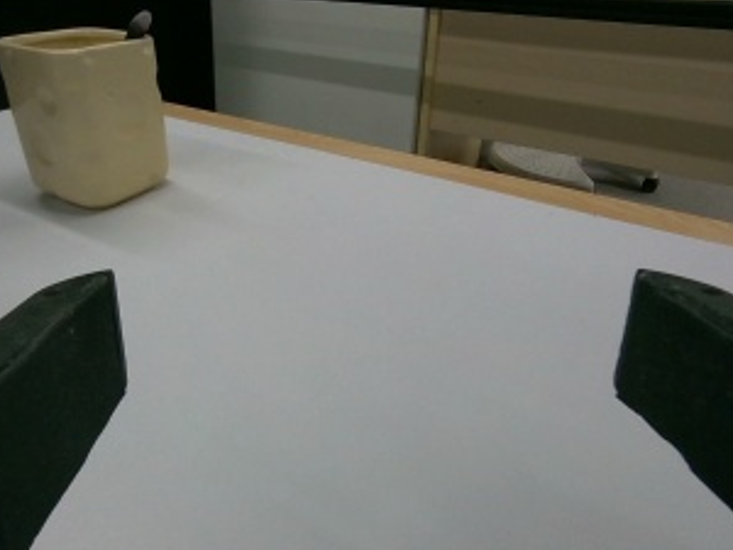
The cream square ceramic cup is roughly 9.8 centimeters across.
